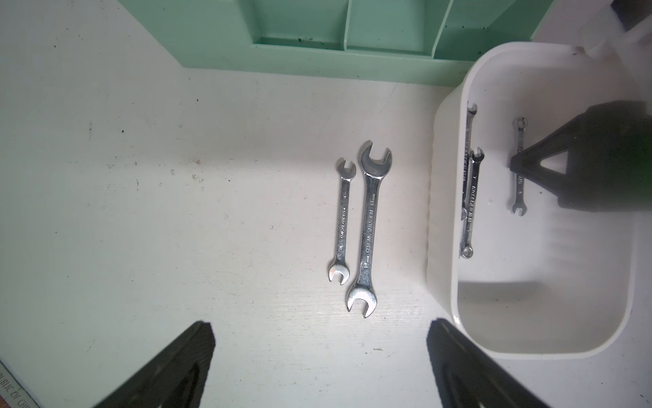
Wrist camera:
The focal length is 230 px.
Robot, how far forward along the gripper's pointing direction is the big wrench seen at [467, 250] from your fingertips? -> 14 centimeters
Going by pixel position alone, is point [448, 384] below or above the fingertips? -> below
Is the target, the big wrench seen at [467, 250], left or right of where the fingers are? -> right
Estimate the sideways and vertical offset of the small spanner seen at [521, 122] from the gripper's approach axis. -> 22 centimeters to the right and 5 centimeters up
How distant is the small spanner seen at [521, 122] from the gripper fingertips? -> 30 centimeters
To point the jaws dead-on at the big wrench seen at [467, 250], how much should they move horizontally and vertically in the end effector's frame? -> 16 centimeters to the right and 7 centimeters down
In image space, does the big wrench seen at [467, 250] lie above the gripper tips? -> yes
